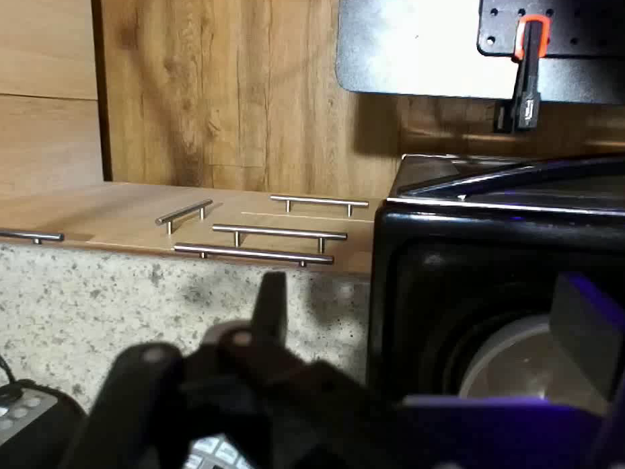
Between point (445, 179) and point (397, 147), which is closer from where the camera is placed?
point (445, 179)

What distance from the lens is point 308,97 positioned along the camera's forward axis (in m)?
1.309

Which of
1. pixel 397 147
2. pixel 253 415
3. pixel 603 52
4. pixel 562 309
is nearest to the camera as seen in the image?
pixel 253 415

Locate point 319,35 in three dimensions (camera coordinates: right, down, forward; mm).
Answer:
(19, -513, 1271)

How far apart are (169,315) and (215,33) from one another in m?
1.003

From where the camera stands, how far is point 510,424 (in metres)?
0.089

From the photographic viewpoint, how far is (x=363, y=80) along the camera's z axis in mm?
546

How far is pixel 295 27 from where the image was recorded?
128.1 cm

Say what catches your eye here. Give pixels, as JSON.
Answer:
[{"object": "bowl", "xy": [517, 368]}]

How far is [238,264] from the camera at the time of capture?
1.740 feet

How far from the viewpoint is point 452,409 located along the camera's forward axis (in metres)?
0.094

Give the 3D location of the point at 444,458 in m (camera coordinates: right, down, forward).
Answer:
(0.019, 0.033, 0.071)

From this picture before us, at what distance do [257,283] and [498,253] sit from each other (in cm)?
24.4

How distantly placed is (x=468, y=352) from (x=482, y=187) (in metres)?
0.156

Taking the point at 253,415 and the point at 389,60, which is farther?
the point at 389,60

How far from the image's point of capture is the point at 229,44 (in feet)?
4.351

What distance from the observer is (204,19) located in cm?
132.9

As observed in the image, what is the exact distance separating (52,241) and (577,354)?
58.6 centimetres
